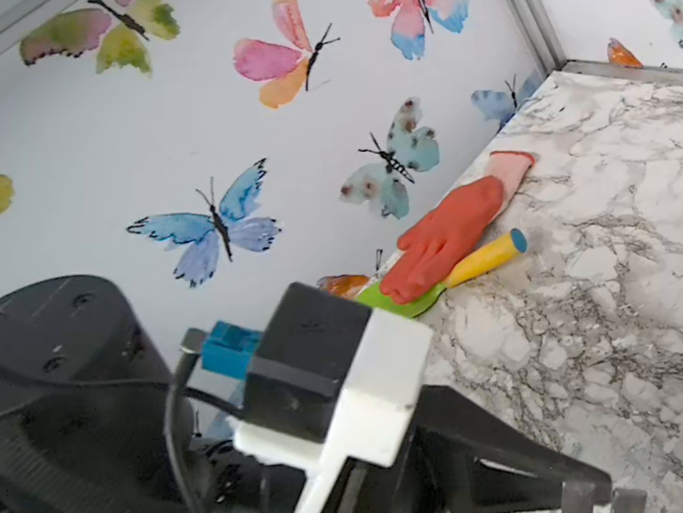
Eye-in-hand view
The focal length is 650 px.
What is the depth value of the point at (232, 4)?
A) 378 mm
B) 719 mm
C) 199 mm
B) 719 mm

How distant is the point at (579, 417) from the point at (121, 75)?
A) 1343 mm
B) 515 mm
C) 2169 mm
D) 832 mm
B) 515 mm

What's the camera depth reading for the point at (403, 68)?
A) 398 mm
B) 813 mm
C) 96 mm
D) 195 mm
B) 813 mm

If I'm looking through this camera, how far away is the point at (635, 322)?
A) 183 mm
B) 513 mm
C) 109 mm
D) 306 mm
B) 513 mm

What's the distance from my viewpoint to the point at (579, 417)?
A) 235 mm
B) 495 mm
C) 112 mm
B) 495 mm

